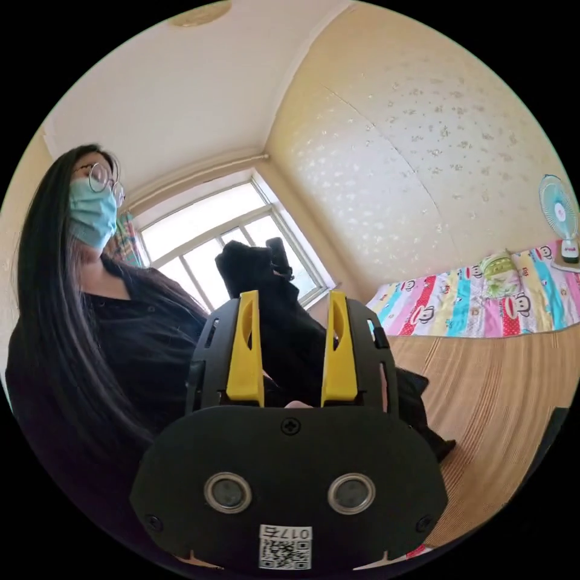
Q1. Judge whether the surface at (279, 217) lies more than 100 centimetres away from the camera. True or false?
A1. true

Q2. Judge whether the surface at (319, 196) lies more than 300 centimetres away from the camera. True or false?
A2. false

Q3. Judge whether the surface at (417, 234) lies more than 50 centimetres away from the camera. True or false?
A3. true

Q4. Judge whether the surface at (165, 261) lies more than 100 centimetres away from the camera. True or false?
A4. true

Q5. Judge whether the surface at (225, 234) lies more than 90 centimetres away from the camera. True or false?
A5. true

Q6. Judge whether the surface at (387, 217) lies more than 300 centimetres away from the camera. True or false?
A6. false

